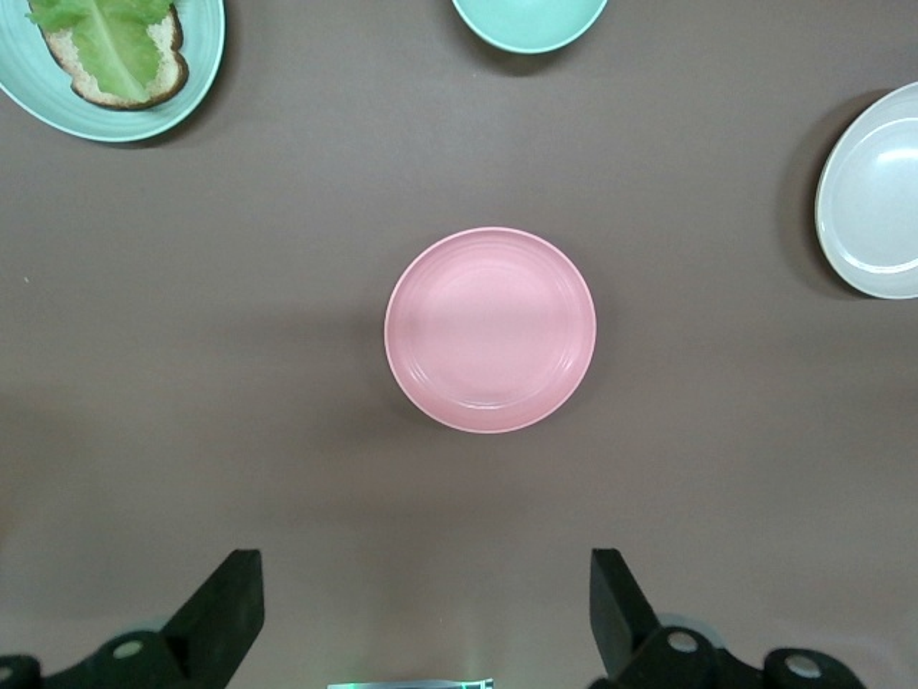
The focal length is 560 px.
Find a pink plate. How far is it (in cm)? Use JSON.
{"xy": [489, 316], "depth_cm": 53.8}
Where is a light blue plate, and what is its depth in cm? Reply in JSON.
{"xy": [33, 79], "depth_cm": 44.6}
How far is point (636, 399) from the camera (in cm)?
57.2
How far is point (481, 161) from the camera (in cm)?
50.1
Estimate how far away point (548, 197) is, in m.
0.513
